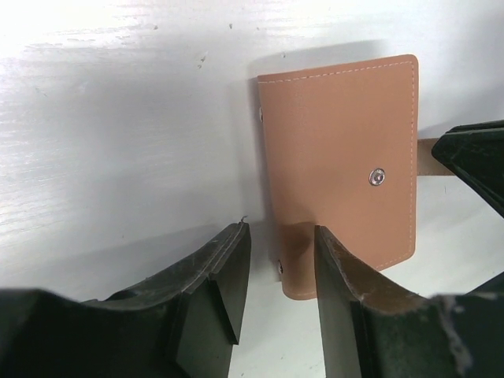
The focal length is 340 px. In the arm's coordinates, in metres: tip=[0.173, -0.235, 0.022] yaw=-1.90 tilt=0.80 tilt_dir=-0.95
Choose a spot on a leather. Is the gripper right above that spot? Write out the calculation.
Leather: at (339, 109)
Going straight down, the gripper lands at: (280, 230)
Gap right in the picture ≈ 0.023 m
Gap up in the picture ≈ 0.051 m
Picture right, in the arm's axes = (cos(yaw), sin(yaw)) = (cos(-1.90), sin(-1.90)) = (-0.323, -0.946)
Picture up, in the arm's axes = (-sin(yaw), cos(yaw)) = (0.946, -0.323)
Move = gap right * picture right + gap up * picture up = 0.023 * (-0.323, -0.946) + 0.051 * (0.946, -0.323) = (0.041, -0.038) m
New position = tip + move = (0.173, -0.235) + (0.041, -0.038) = (0.214, -0.273) m
Distance to move = sqrt(0.041^2 + (-0.038)^2) = 0.056 m
Lined up (within 0.02 m)? 0.056 >= 0.02, so no
